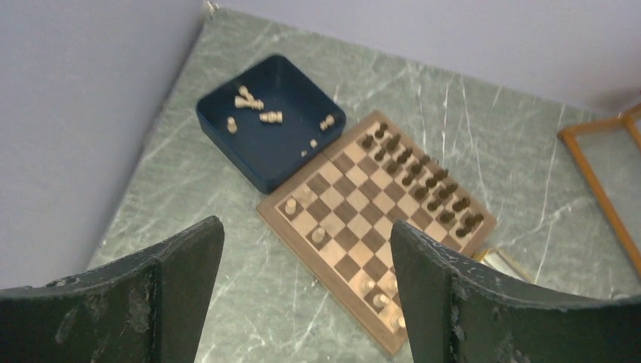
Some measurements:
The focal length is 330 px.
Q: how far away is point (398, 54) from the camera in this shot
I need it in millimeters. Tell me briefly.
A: Depth: 689 mm.
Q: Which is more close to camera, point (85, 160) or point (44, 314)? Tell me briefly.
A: Closer: point (44, 314)
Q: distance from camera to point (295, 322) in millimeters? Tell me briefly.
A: It's about 467 mm away.
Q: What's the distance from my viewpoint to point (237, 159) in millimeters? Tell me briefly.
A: 502 mm from the camera.
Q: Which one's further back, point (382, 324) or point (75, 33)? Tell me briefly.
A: Point (382, 324), I'd say.
